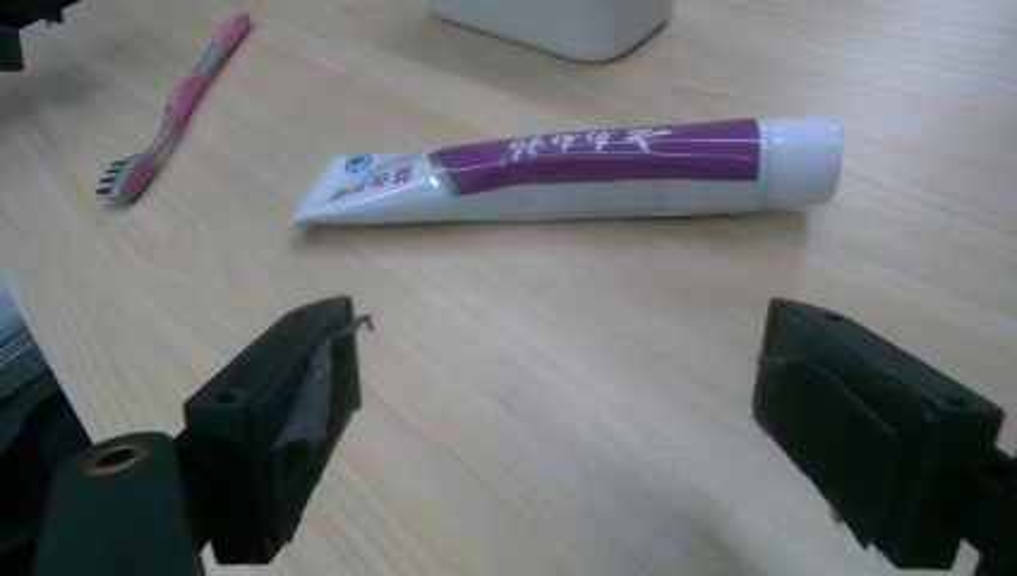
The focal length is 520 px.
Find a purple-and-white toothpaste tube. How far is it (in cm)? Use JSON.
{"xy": [735, 164], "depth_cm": 16.2}
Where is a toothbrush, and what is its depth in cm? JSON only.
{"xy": [128, 176], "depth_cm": 25.5}
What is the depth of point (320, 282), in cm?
20.4
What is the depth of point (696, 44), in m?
0.255
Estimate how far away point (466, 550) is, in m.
0.137
